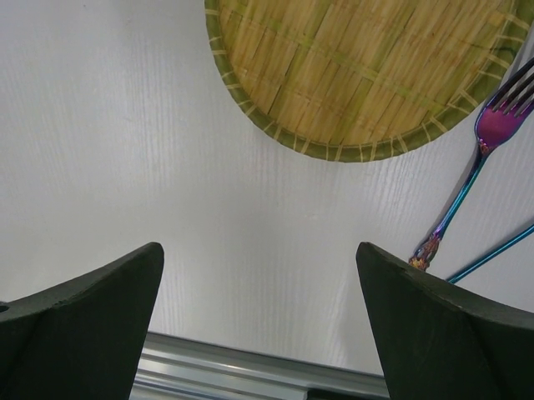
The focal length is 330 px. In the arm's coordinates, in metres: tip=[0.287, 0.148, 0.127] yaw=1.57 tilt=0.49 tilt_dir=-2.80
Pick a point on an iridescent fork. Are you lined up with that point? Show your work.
Iridescent fork: at (509, 107)
Spot straight below the gripper: (286, 171)
Offset right in the image ~ 0.141 m
Offset up in the image ~ 0.054 m
Image right, in the arm's axes = (cos(yaw), sin(yaw)) = (cos(1.57), sin(1.57)) = (0.001, 1.000)
Image up, in the arm's axes = (-sin(yaw), cos(yaw)) = (-1.000, 0.001)
Move = offset right * image right + offset up * image up = 0.141 * (0.001, 1.000) + 0.054 * (-1.000, 0.001) = (-0.054, 0.141) m
New position = tip + move = (0.287, 0.148) + (-0.054, 0.141) = (0.233, 0.289) m
Distance to move = sqrt((-0.054)**2 + 0.141**2) = 0.151 m
Lined up (within 0.02 m)? 0.151 >= 0.02, so no
